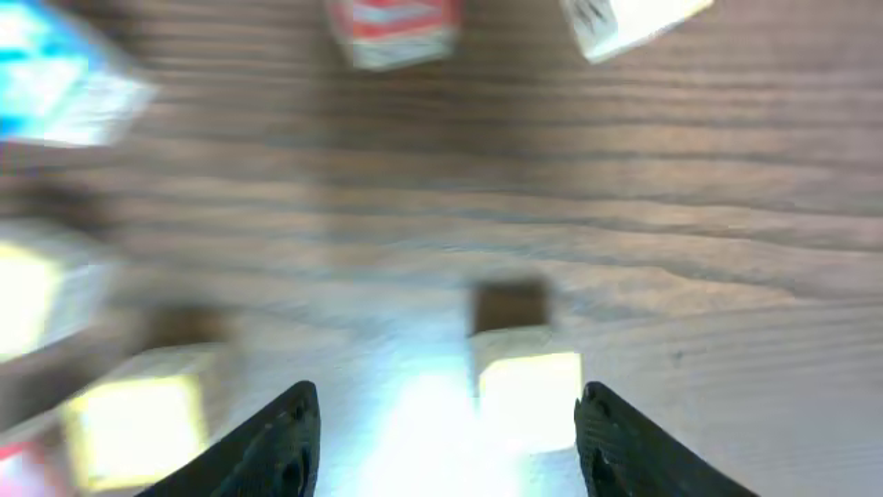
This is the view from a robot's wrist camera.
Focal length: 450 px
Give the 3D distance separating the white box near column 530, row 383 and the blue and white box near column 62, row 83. 15.9 cm.
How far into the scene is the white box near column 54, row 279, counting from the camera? 12.9 cm.
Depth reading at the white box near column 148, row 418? 13.4 cm.
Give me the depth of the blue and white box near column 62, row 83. 12.0 cm.
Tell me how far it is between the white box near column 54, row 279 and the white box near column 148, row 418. 4.9 cm.
